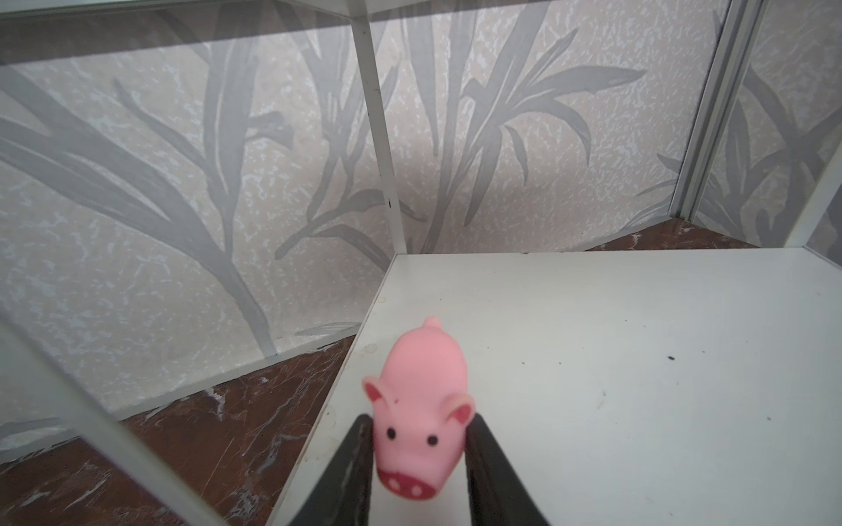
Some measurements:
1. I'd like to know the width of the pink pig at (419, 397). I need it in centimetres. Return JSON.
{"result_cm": 3.0}
